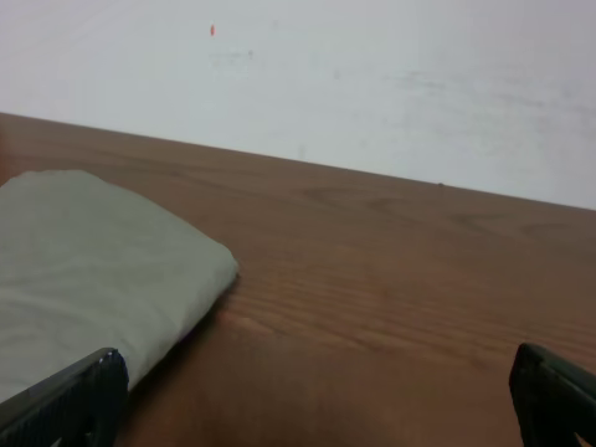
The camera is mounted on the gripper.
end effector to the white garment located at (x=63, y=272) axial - 13.6cm.
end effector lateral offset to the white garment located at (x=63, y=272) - 15.1cm left.
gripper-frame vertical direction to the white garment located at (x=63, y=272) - Down.
